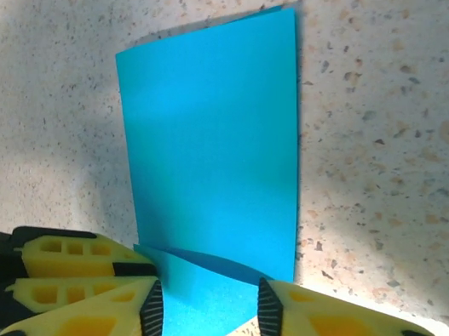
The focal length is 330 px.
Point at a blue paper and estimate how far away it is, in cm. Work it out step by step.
Position in the image: (209, 94)
Edges: (205, 30), (210, 254)
Span in the image = √((210 - 205)² + (254 - 30)²) = 224 px
Real span ≈ 9.6 cm
Depth = focal length × real span / span in the image = 330 × 9.6 / 224 = 14.1 cm
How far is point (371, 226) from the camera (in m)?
0.10
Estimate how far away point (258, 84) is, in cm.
12.0
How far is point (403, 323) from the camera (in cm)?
6.4
